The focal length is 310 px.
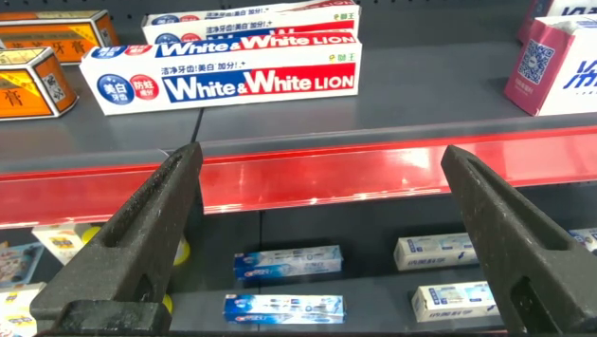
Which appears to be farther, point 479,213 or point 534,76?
point 534,76

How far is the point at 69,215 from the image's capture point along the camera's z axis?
221mm

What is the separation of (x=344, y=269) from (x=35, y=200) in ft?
1.69

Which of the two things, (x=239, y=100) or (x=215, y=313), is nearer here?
(x=239, y=100)

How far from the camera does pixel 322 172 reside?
220 mm

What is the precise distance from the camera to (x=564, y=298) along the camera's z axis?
0.226 feet

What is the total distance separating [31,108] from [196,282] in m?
0.45

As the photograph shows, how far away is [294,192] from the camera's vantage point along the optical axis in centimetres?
22.2

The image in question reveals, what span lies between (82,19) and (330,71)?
0.26 metres

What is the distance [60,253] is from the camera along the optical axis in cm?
56.1

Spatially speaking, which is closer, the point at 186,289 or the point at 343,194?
the point at 343,194

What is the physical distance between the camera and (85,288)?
0.07 metres

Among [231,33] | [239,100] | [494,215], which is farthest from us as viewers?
[231,33]

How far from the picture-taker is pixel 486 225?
0.324ft

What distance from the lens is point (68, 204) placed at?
217 mm

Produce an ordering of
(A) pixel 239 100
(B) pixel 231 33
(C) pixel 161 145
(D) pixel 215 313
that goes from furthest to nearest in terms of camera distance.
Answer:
(D) pixel 215 313 → (B) pixel 231 33 → (A) pixel 239 100 → (C) pixel 161 145

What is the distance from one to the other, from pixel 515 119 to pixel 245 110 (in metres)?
0.20

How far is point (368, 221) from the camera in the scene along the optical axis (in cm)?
69.3

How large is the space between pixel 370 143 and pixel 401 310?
1.472ft

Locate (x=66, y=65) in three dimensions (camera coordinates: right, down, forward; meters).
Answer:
(-0.250, -0.110, 0.330)

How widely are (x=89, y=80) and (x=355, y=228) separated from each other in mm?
567

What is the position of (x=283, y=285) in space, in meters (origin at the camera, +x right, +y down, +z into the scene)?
(-0.028, 0.223, 0.590)

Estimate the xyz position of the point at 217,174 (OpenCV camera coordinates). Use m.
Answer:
(-0.057, 0.004, 0.216)
